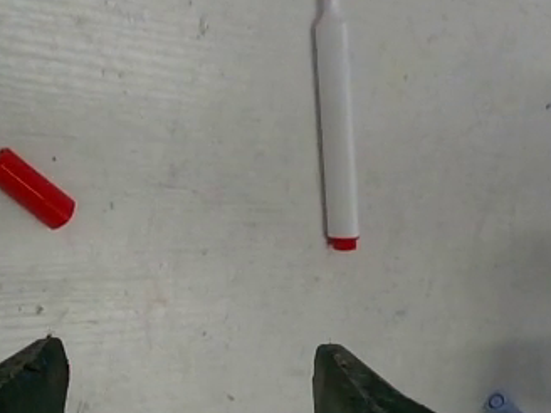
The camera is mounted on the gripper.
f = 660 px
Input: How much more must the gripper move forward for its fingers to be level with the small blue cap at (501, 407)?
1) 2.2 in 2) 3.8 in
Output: 2)
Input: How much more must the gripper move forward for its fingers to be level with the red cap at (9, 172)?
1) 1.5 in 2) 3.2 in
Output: 2)
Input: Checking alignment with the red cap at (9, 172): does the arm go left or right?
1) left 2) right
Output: 1)
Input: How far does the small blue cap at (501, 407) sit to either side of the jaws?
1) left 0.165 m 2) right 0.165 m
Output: 2)
